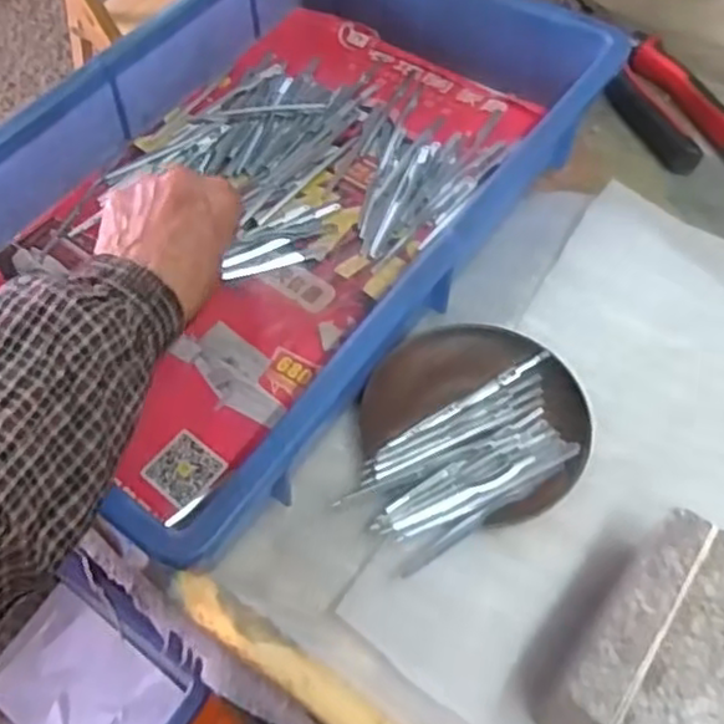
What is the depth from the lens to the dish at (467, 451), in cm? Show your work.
Opposite edges: (345, 500), (581, 391)
Real size across the line of sight ≈ 13.6 cm
Size in the image = √((581 - 345)² + (500 - 391)²) = 260 px
Focal length ≈ 820 px
Distance from the camera = focal length × real size / size in the image = 820 × 13.6 / 260 = 42.9 cm
